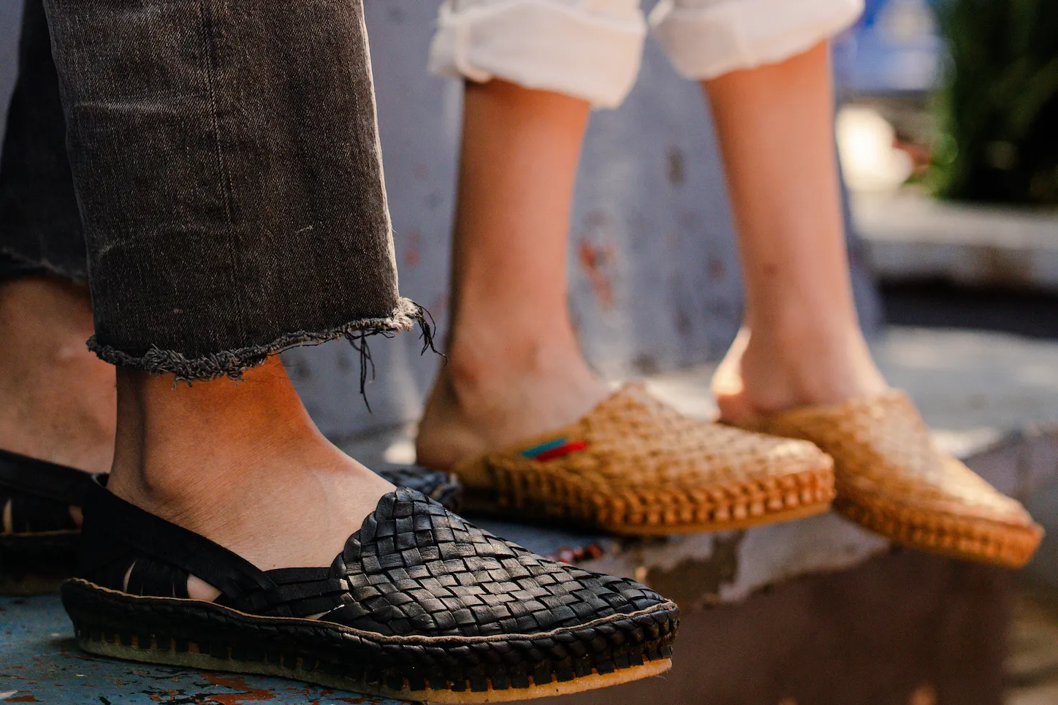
Input: Before I do anything, I need to know how wide the black woven leather shoe at 368,606 is. Measure in m.
Output: Roughly 0.09 m.
Input: Quick one: is the tan woven leather shoe at 650,473 under 0.05 m wide? Yes or no?
Output: No.
Input: how big is the black woven leather shoe at 368,606 lengthwise
Measure in m.
Output: around 0.28 m
Input: Looking at this photo, is the black woven leather shoe at 368,606 or the tan woven leather shoe at 650,473 farther from where the picture was taken?
Output: The tan woven leather shoe, it's more distant.
